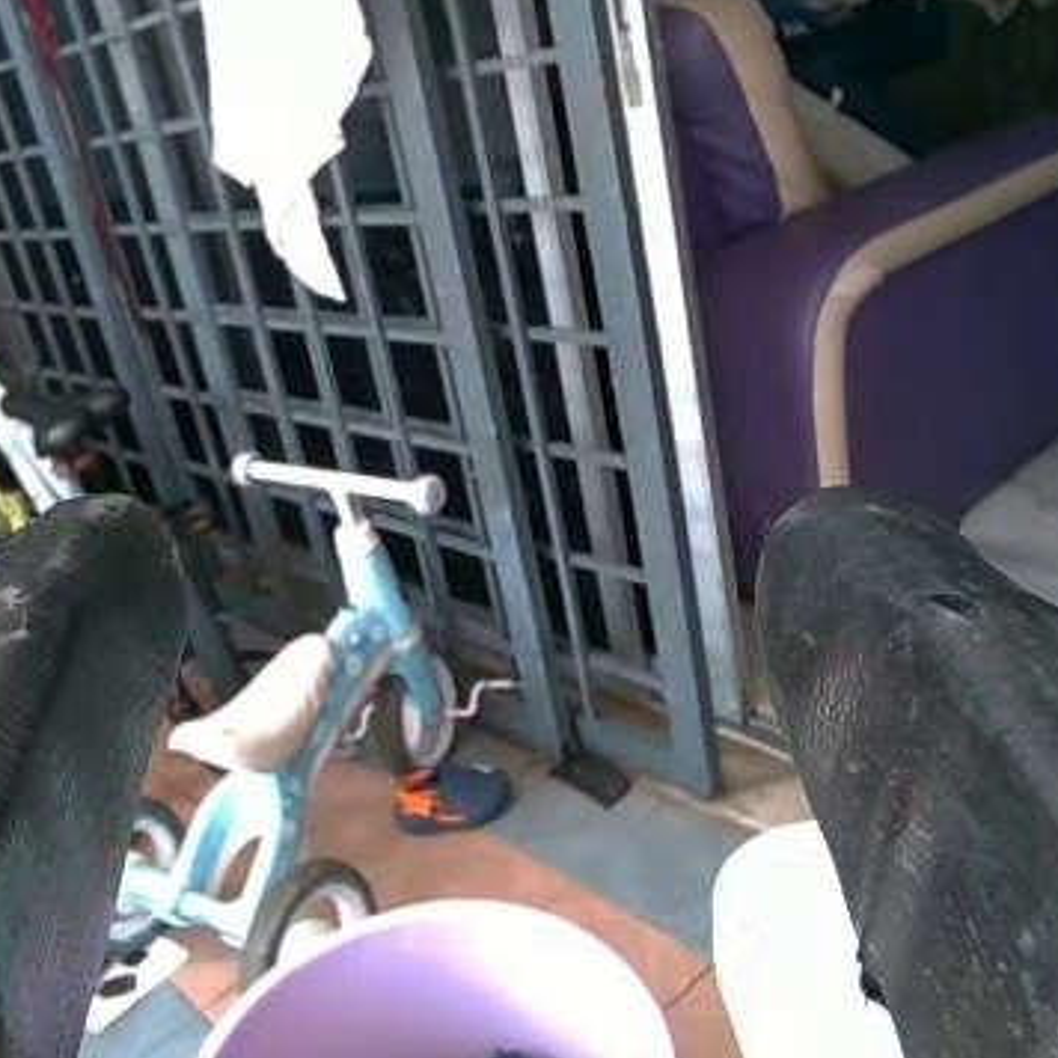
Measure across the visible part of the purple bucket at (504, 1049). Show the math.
Actual span ≈ 31.6 cm
Opposite edges: (202, 1051), (672, 1048)
Span in pixels = sqrt((672 - 202)^2 + (1051 - 1048)^2) = 470 px
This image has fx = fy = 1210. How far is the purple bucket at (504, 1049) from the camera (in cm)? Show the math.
Distance from the camera = focal length * actual span / span in pixels = 1210 * 31.6 / 470 = 81.4 cm
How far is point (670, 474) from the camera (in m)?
1.143
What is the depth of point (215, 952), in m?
1.265
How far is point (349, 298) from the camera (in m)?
1.372
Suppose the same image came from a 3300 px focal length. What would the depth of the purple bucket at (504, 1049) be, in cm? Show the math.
Distance from the camera = focal length * actual span / span in pixels = 3300 * 31.6 / 470 = 221.9 cm
